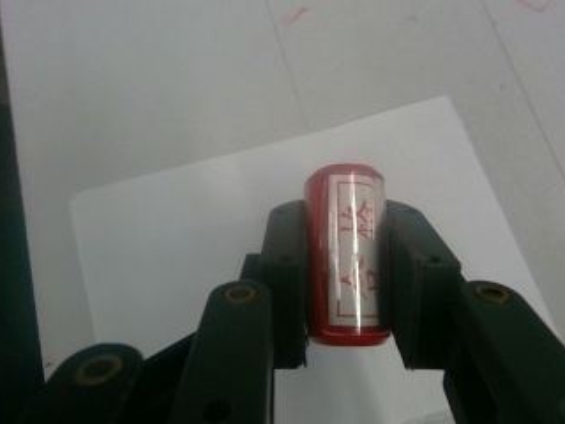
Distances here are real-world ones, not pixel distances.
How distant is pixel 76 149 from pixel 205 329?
11.5 cm

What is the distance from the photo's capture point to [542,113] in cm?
14.9

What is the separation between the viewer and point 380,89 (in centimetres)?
15.2

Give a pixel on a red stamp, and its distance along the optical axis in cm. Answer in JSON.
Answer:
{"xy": [346, 253], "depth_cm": 9.0}

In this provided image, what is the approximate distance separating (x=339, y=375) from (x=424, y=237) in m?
0.060

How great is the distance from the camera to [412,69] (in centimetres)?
15.4

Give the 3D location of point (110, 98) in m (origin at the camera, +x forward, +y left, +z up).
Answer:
(0.153, 0.066, 0.044)

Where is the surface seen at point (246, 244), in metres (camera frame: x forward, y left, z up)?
(0.132, 0.012, -0.011)

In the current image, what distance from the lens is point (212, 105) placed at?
152mm

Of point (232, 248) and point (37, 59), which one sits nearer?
point (232, 248)

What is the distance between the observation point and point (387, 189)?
13.4cm

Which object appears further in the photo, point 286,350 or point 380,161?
point 380,161

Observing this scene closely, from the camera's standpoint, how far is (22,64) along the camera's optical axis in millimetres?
157

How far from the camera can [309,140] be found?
5.48 inches

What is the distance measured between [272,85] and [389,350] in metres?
0.107

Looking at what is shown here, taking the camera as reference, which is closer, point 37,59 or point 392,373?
point 392,373

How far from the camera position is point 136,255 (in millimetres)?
136

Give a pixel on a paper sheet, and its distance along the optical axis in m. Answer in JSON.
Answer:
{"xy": [200, 230], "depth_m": 0.136}
